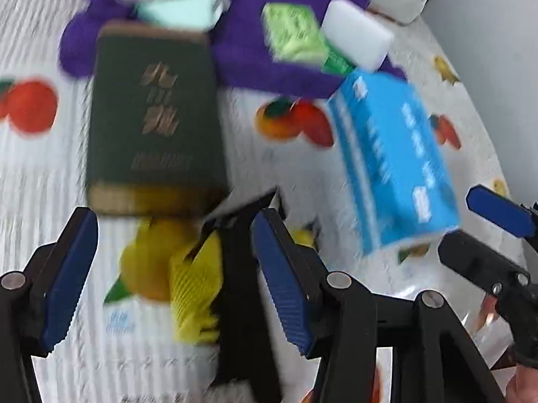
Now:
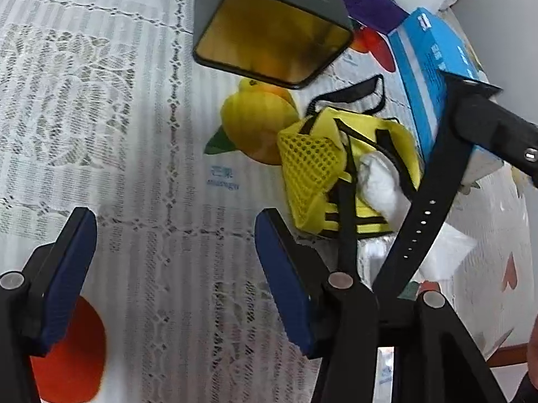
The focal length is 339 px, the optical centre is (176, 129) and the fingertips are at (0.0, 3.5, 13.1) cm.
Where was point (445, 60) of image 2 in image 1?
[381, 136]
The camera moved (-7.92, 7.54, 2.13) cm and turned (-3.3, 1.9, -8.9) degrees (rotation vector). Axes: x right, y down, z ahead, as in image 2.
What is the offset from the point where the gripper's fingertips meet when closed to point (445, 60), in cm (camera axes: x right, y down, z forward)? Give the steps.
Same point in image 1: (381, 136)
Lens distortion: too large to triangulate
Estimated depth ~ 21.8 cm
Right of the camera ~ 23.2 cm
Down from the camera ~ -5.9 cm
Offset = (right, down, depth) - fingertips = (23.2, -5.9, 21.8) - (0.0, 3.5, 13.1) = (23.2, -9.4, 8.7) cm
If I closed now, would that point be between the fingertips? no
